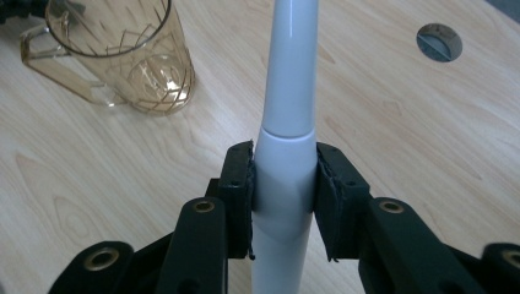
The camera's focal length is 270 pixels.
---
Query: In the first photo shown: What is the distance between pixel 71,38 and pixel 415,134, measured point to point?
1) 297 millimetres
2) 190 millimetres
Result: 1
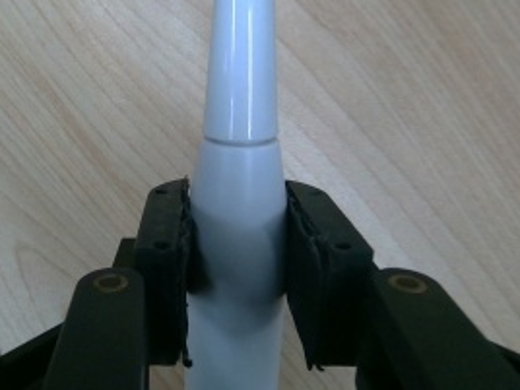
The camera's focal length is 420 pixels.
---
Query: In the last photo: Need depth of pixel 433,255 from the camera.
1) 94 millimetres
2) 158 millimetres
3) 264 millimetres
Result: 2
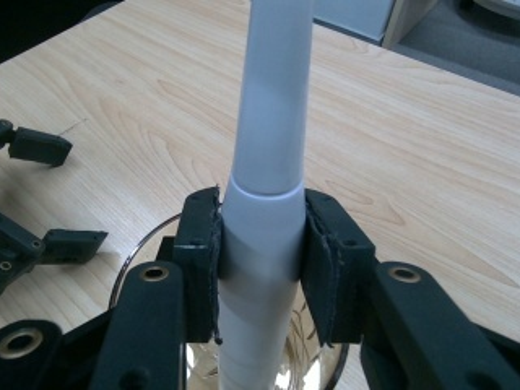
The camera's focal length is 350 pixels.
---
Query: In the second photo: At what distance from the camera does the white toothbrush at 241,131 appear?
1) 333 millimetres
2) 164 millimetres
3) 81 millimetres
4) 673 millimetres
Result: 3
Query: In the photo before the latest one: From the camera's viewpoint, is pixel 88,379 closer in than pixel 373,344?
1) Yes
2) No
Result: 1
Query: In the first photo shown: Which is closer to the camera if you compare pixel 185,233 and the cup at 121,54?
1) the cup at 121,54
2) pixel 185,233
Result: 2
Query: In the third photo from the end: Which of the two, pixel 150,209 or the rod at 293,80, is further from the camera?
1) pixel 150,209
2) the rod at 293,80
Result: 1
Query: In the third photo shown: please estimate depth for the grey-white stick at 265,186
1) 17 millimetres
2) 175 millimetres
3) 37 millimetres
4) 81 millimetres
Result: 4
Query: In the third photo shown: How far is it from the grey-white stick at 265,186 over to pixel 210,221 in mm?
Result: 16 millimetres
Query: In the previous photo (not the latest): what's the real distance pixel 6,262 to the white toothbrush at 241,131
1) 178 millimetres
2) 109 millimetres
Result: 2
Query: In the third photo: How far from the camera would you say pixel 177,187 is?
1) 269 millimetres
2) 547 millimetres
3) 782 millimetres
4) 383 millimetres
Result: 1
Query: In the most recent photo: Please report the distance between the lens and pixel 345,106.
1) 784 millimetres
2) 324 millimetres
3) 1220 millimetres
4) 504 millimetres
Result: 2
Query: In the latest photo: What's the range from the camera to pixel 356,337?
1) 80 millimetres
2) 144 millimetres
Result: 1
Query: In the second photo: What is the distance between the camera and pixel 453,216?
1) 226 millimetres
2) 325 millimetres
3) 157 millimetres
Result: 3
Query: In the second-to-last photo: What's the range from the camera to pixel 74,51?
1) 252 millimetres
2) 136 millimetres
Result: 2
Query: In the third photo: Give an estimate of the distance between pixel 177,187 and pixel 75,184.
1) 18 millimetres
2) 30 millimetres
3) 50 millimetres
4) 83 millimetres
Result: 4
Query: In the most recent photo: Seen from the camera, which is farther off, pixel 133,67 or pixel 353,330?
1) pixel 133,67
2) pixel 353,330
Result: 1
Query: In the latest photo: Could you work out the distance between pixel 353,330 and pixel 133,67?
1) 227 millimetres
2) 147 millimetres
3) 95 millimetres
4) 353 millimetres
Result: 4
